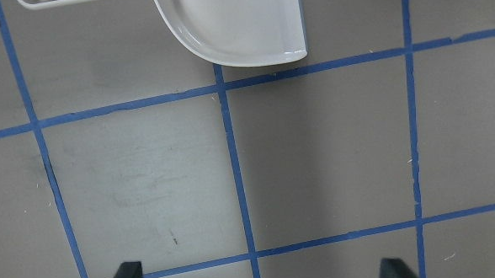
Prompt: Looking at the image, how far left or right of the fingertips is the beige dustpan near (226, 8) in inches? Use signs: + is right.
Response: -1.1

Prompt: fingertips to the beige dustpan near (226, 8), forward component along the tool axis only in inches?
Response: 13.5

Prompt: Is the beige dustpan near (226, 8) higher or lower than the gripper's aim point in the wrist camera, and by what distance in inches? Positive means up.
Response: 6.2

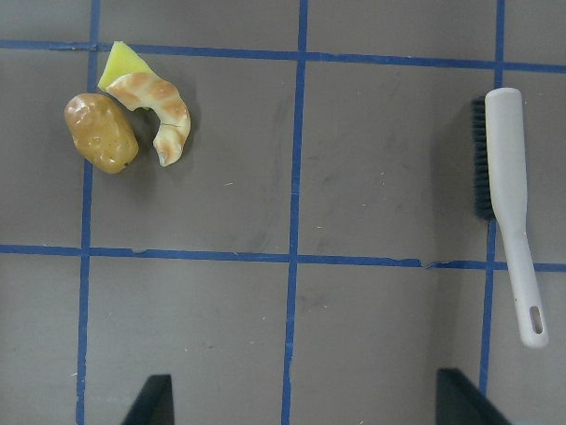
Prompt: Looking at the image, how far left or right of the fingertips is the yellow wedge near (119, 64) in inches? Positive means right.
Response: -6.9

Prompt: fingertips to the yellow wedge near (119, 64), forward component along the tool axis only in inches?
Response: 12.8

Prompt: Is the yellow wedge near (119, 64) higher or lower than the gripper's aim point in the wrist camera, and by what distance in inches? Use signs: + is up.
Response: 7.8

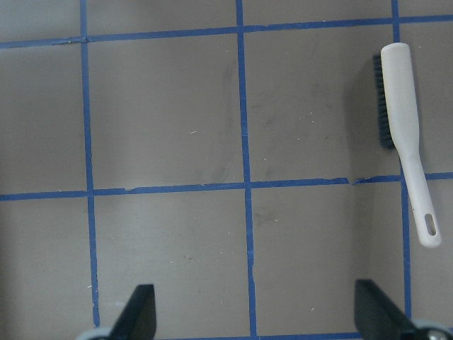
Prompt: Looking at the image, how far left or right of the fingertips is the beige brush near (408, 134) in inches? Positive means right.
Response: 9.1

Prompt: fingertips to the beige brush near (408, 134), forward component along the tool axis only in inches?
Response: 11.7

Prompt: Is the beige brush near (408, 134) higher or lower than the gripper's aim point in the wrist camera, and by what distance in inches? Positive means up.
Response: 3.0

